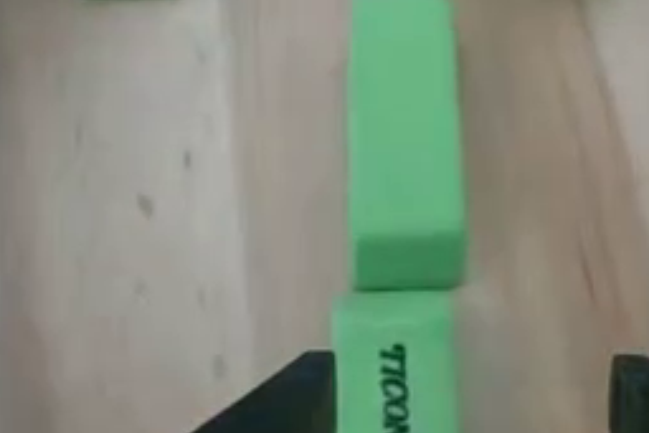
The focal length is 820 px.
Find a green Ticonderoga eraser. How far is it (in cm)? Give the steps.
Location: (406, 181)
Opposite edges: (348, 139), (460, 139)
Span in the image = 460 - 348 = 112 px
True span ≈ 2.1 cm
Distance = focal length * true span / span in the image = 820 * 2.1 / 112 = 15.4 cm
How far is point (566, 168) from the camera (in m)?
0.165
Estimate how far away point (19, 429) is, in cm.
14.4
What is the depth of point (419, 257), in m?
0.150
